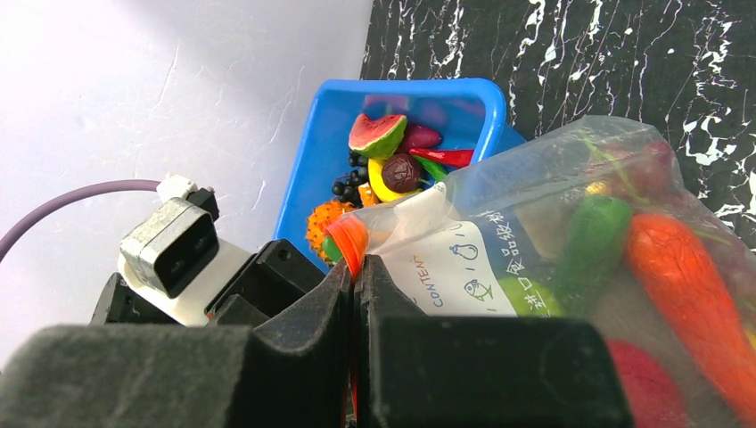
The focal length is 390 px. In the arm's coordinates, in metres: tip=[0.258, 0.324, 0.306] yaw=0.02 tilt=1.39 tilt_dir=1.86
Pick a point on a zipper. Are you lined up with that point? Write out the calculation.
Zipper: pixel (350, 242)
Going straight down, the gripper lands at: (423, 273)
Error right in the image ≈ 0.008 m (as if seen from straight overhead; perspective puts the point's pixel left of the landing spot)
Error up in the image ≈ 0.004 m
Image right, in the arm's axes = (cos(yaw), sin(yaw)) = (cos(0.02), sin(0.02)) = (1.000, 0.020)
Image up, in the arm's axes = (-sin(yaw), cos(yaw)) = (-0.020, 1.000)
Move = error right · image right + error up · image up = 0.008 · (1.000, 0.020) + 0.004 · (-0.020, 1.000) = (0.008, 0.004) m
Target = tip + move = (0.258, 0.324) + (0.008, 0.004) = (0.266, 0.328) m
Distance to move = √(0.008² + 0.004²) = 0.009 m
Lined up (within 0.02 m)? 0.009 < 0.02, so yes
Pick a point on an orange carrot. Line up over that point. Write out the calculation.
Orange carrot: pixel (686, 285)
Going straight down, the gripper lands at: (423, 273)
Error right in the image ≈ 0.045 m
Error up in the image ≈ 0.004 m
Image right, in the arm's axes = (cos(yaw), sin(yaw)) = (cos(0.02), sin(0.02)) = (1.000, 0.020)
Image up, in the arm's axes = (-sin(yaw), cos(yaw)) = (-0.020, 1.000)
Move = error right · image right + error up · image up = 0.045 · (1.000, 0.020) + 0.004 · (-0.020, 1.000) = (0.045, 0.005) m
Target = tip + move = (0.258, 0.324) + (0.045, 0.005) = (0.303, 0.329) m
Distance to move = √(0.045² + 0.005²) = 0.045 m
Lined up before moving (within 0.02 m)? 0.045 ≥ 0.02, so no
